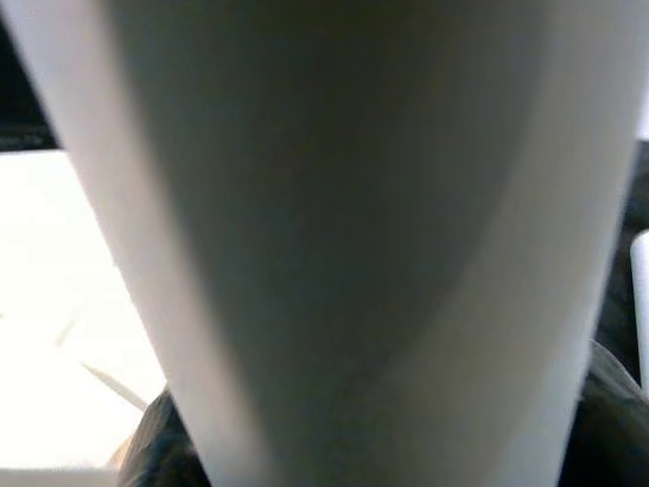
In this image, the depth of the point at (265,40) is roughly 41 mm.
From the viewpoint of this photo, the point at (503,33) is 41 mm away.
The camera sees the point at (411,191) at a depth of 45 mm.
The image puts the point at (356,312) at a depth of 49 mm.
